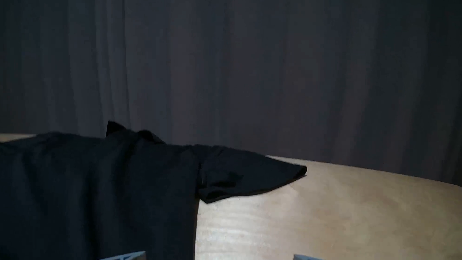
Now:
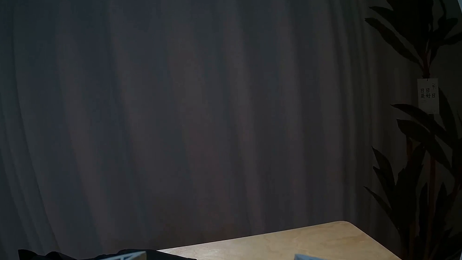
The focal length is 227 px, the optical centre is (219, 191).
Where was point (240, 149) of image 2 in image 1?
[345, 93]
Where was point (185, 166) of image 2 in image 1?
[279, 96]
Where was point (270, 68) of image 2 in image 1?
[401, 17]
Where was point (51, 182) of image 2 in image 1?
[140, 83]
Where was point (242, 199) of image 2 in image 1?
[328, 149]
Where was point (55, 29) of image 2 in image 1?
out of view
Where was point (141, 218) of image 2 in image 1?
[218, 141]
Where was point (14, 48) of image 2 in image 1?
out of view
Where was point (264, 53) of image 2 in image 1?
[397, 0]
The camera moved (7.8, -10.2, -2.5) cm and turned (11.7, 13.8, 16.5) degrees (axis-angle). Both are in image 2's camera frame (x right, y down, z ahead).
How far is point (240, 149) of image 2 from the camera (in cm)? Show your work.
In image 1: (345, 93)
Lens distortion: too large to triangulate
Estimated depth: about 98.2 cm
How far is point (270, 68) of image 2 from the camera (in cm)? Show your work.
In image 1: (401, 17)
Lens distortion: too large to triangulate
Estimated depth: about 87.9 cm
